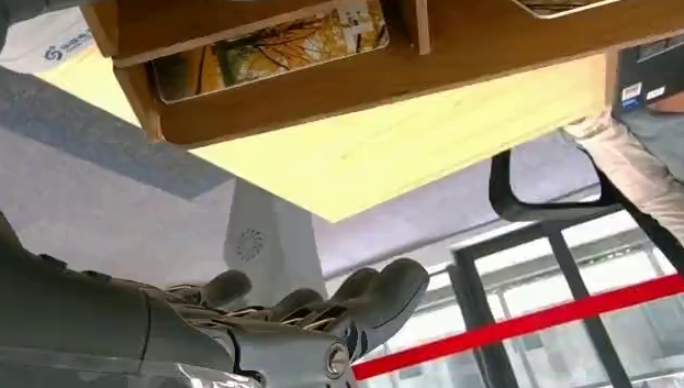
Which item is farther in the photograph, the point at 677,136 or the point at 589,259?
the point at 589,259

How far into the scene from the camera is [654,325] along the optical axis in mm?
3048

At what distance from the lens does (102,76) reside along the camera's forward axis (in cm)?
30.7

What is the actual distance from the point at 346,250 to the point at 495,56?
10.589ft

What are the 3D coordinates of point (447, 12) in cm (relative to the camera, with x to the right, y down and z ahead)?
(3.9, -6.9, 18.2)

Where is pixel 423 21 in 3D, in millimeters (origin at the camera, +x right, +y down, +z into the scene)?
(26, -56, 155)

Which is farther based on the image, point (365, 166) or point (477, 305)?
point (477, 305)

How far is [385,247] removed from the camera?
11.557 feet

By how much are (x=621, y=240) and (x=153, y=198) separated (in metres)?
2.998

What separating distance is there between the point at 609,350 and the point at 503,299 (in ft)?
2.318

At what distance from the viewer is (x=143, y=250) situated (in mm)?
2557

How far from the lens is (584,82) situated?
0.478 m

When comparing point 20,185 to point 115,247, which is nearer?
point 20,185

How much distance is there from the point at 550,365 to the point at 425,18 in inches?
140.39

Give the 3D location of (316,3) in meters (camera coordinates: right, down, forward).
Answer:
(-0.008, -0.061, 0.151)

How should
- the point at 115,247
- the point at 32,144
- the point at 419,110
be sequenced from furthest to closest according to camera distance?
1. the point at 115,247
2. the point at 32,144
3. the point at 419,110

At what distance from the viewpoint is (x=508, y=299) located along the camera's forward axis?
11.691 feet

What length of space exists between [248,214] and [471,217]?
7.384 feet

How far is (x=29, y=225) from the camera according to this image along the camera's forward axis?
2.044 metres

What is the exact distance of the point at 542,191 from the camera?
317.7cm

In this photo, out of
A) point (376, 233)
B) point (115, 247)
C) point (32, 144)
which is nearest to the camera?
point (32, 144)

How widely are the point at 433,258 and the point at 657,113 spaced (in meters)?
2.996

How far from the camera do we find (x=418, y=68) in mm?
172
